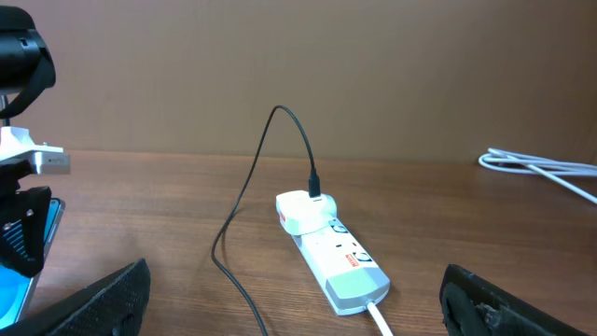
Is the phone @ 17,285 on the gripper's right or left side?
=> Left
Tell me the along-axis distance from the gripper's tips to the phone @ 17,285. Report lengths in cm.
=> 12.3 cm
